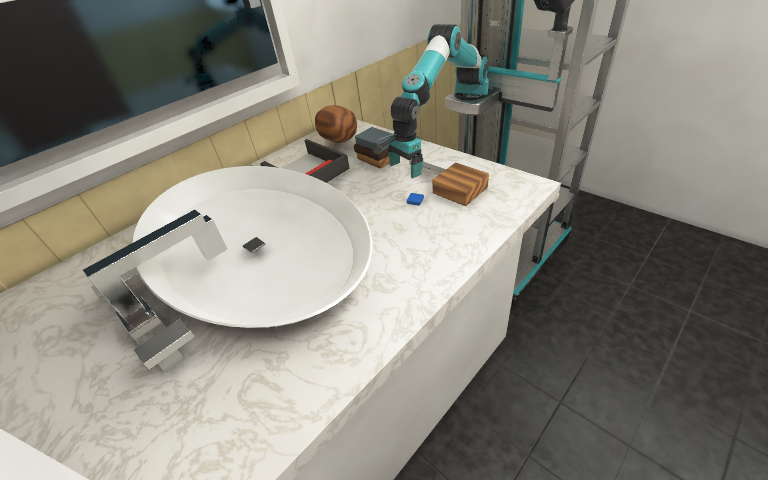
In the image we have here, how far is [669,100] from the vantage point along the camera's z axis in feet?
7.000

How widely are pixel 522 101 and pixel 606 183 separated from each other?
4.633 feet

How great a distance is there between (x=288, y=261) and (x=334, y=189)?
0.273 m

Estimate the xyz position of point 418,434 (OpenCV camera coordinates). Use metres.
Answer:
(0.134, 0.755, 1.511)

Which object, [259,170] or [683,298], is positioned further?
[683,298]

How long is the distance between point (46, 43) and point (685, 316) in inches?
106.15

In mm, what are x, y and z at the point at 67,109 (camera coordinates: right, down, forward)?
(-897, -370, 1103)

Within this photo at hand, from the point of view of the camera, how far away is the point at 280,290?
3.565 feet

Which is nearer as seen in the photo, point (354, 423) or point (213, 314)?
point (213, 314)

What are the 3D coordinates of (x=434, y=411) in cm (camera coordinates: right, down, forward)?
(20.1, 68.2, 154.7)

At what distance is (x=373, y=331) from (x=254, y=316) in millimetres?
307

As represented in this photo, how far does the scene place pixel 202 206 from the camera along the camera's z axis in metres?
1.392

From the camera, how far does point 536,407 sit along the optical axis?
1671 millimetres

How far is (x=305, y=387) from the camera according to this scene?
0.874 metres

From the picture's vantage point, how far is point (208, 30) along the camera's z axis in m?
1.289

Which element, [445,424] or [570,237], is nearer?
[445,424]

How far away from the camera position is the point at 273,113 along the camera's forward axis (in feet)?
5.539

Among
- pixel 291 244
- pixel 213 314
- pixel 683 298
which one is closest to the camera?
pixel 213 314

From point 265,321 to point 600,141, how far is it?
7.985 feet

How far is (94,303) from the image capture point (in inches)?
45.18

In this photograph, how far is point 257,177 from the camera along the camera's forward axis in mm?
1420

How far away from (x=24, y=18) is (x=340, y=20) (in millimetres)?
1142

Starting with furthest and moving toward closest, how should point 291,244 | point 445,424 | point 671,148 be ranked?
point 671,148 → point 445,424 → point 291,244
